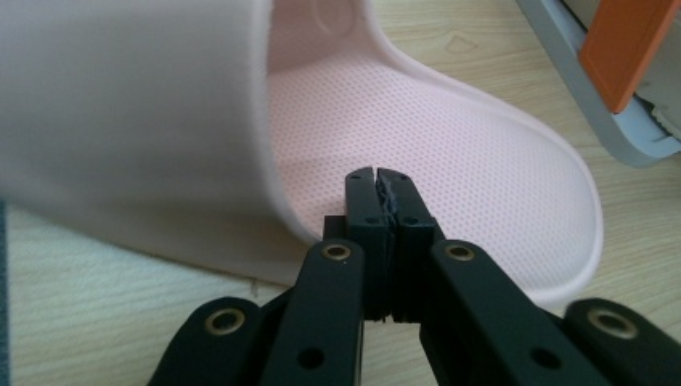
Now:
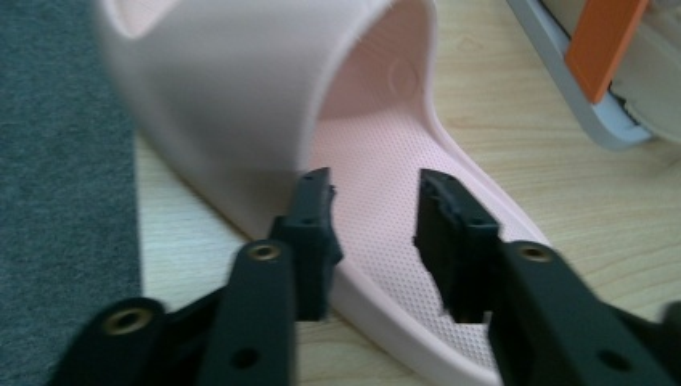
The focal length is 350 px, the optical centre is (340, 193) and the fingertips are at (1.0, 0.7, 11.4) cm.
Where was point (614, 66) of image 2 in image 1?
[644, 66]
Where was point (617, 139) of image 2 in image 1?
[642, 153]
